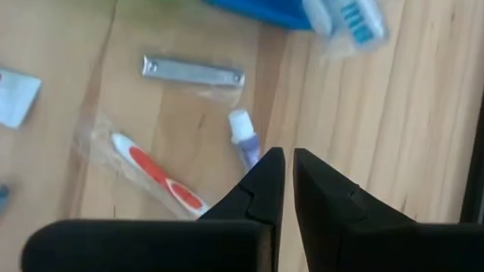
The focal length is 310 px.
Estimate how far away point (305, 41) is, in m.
0.277
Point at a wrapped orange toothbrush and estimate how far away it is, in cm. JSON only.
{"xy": [151, 174], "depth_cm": 23.4}
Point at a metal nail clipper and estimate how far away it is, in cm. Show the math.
Location: (193, 72)
Edges: (142, 65), (243, 80)
Size in the image = √((243 − 142)² + (80 − 65)²) = 102 px
Physical size ≈ 7.9 cm
Distance = focal length × physical size / size in the image = 310 × 7.9 / 102 = 24.0 cm
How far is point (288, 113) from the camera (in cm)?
27.5
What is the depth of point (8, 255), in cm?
21.3
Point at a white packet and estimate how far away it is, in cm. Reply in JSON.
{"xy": [0, 94], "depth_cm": 20.0}
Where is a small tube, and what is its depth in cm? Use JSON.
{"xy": [244, 137], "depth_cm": 23.6}
